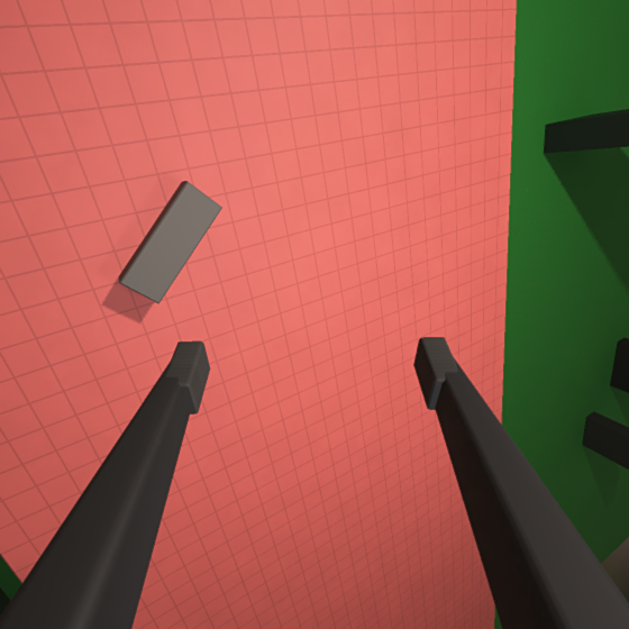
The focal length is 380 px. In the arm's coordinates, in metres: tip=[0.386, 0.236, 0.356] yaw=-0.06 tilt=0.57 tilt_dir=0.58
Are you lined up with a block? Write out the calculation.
Block: at (170, 243)
Where the gripper would land: (180, 249)
Offset right in the picture ≈ -0.008 m
Offset up in the picture ≈ 0.006 m
Picture right, in the arm's axes = (cos(yaw), sin(yaw)) = (cos(-0.06), sin(-0.06)) = (0.998, -0.060)
Picture up, in the arm's axes = (-sin(yaw), cos(yaw)) = (0.060, 0.998)
Move = offset right × picture right + offset up × picture up = -0.008 × (0.998, -0.060) + 0.006 × (0.060, 0.998) = (-0.008, 0.006) m
Target = tip + move = (0.386, 0.236) + (-0.008, 0.006) = (0.378, 0.242) m
Length of the move = √((-0.008)² + 0.006²) = 0.010 m
Lined up (within 0.02 m)? 0.010 < 0.02, so yes
